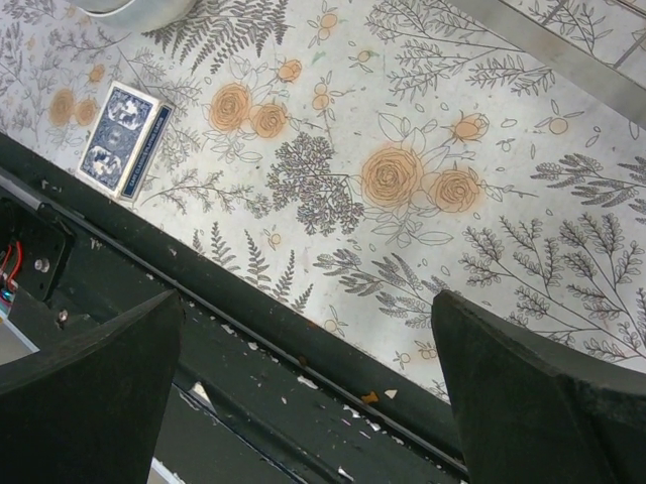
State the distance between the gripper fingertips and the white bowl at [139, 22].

The fingertips are 12.3 in from the white bowl at [139, 22].

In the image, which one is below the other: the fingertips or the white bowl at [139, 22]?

The fingertips appear below the white bowl at [139, 22] in the image.

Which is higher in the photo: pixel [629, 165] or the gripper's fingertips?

In the photo, pixel [629, 165] appears higher than the gripper's fingertips.

